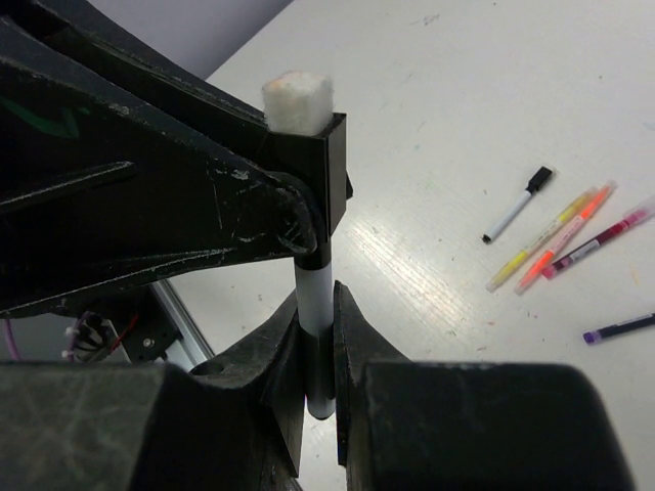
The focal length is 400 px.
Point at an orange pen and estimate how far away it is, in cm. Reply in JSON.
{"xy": [576, 224], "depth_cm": 40.6}
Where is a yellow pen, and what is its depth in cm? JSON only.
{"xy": [508, 270], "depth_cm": 41.1}
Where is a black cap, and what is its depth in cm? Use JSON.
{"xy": [542, 176], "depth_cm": 42.9}
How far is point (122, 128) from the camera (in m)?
0.073
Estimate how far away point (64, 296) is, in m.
0.092
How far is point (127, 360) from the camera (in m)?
0.516
